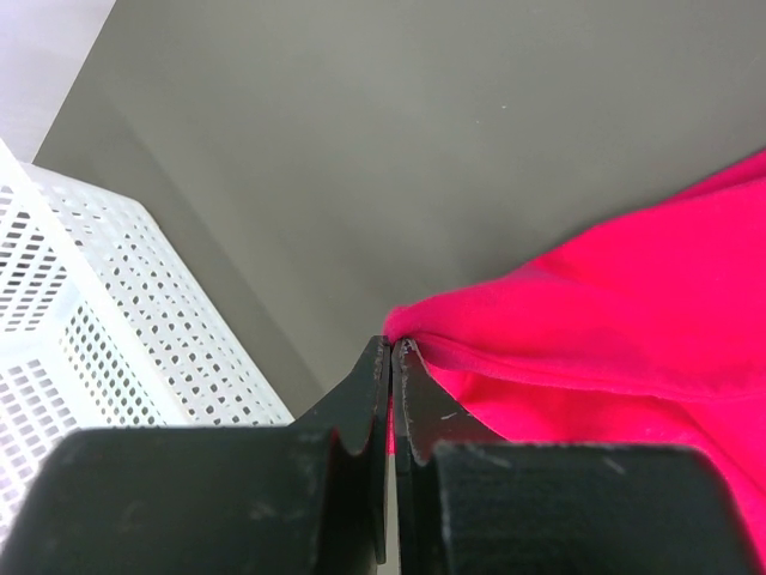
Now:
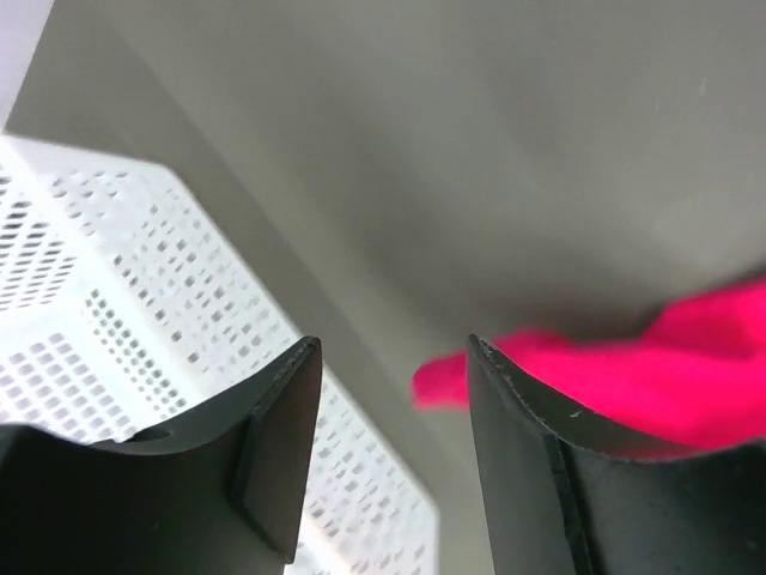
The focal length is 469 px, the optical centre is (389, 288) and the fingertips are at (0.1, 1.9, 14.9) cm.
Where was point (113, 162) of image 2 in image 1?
[97, 192]
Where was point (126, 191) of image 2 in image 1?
[107, 217]
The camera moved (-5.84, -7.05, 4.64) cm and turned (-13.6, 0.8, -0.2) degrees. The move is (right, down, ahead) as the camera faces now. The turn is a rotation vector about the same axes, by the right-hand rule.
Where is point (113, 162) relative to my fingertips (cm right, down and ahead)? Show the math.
Match in image 1: (97, 192)
Lens distortion: small
With the camera's turn undone = (97, 192) rotated by (13.6, -0.8, 0.2) degrees = (64, 65)
Parallax in y = 65 - 162 = -97 px
Pixels from centre = 65 - 288 = -223 px
Depth = (focal length * move down - pixels from centre * move ahead) / parallax = (469 * (-7.05) - (-223) * 4.64) / (-97) = (-3306.45 - (-1034.72)) / (-97) = -2271.73 / (-97) = 23.4 cm
Right of the camera ≈ -13.9 cm
Down from the camera ≈ -6.4 cm
Offset = (right, down, depth) - fingertips = (-13.9, -6.4, 23.4) - (0.1, 1.9, 14.9) = (-14.0, -8.3, 8.5) cm
Between the fingers? no
